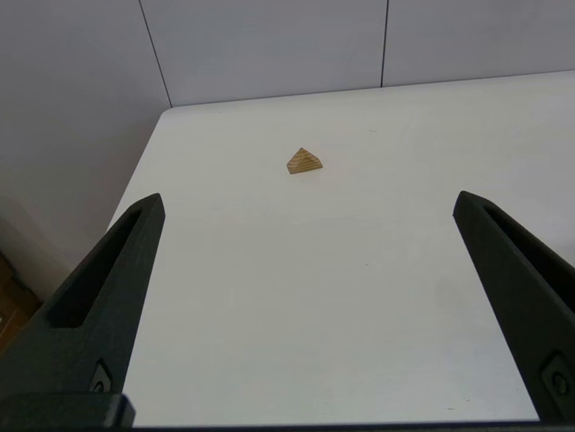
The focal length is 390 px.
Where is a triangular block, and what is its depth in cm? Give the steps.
Location: (303, 162)
Edge pixels: (287, 162), (316, 156)
Span in pixels = √((316 − 287)² + (162 − 156)²) = 30 px
True span ≈ 4.2 cm
Depth = focal length × true span / span in pixels = 390 × 4.2 / 30 = 54.6 cm
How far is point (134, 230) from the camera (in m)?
0.098
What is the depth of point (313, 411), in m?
0.305
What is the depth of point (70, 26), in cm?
62.6
